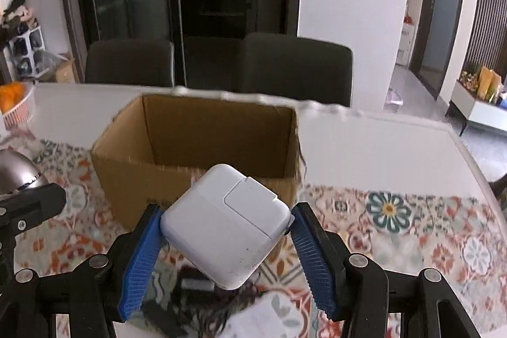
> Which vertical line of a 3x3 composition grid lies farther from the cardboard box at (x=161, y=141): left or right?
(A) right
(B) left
(A) right
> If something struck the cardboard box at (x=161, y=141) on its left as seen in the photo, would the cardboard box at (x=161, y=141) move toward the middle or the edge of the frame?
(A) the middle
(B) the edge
(A) the middle
